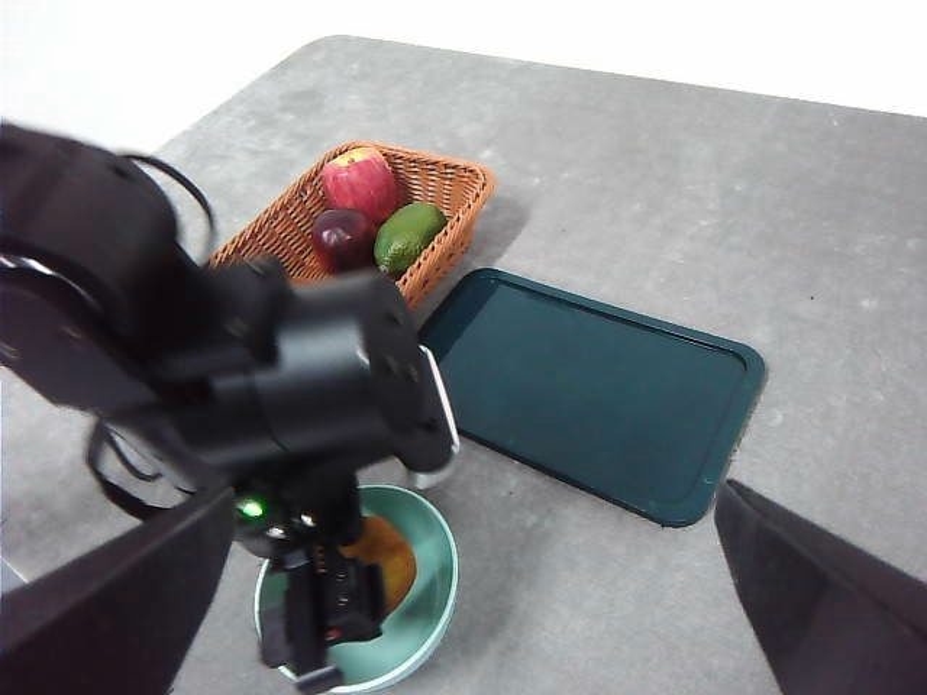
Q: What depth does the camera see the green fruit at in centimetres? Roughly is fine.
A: 58cm.
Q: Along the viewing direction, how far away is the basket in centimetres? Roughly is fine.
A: 62cm.
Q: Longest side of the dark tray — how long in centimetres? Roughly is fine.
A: 27cm.
